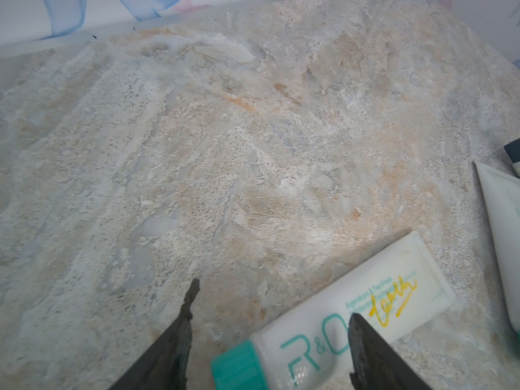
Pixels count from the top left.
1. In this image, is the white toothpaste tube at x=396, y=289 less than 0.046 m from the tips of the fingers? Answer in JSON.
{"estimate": false}
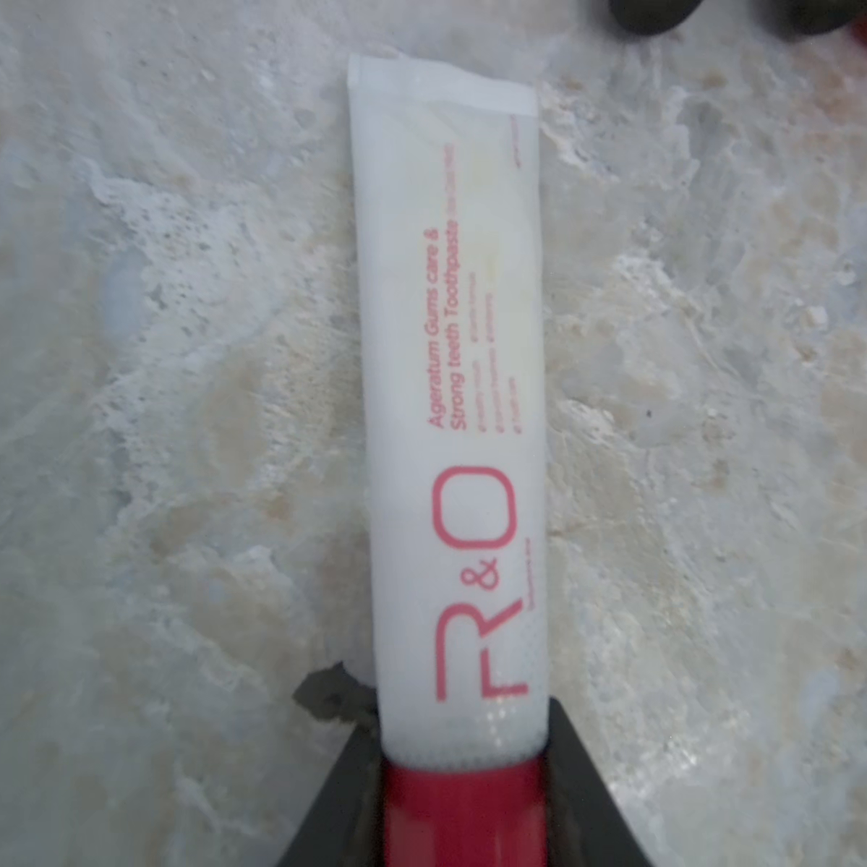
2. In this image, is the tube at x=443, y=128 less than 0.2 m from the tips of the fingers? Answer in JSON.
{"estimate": true}
